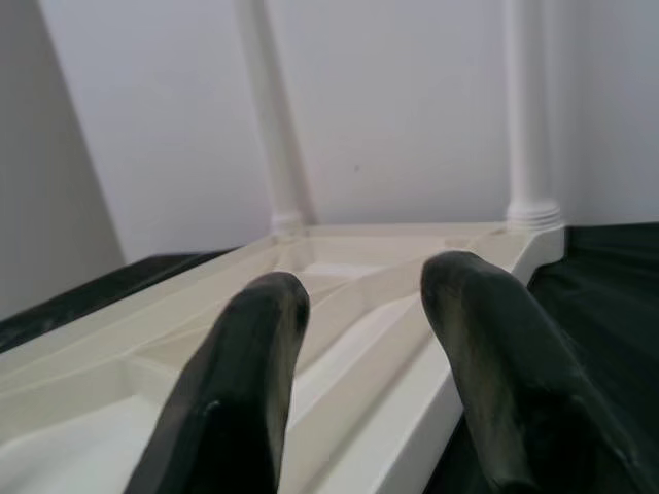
what is distance of the point at (549, 82) to the camera
43.5 centimetres.
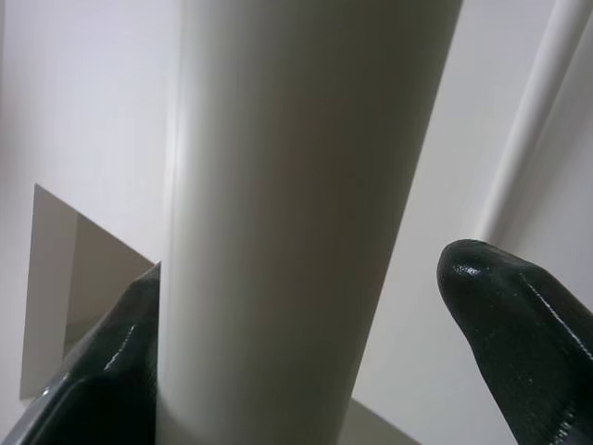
what is distance of the point at (534, 425) to the camera
6.5 centimetres.
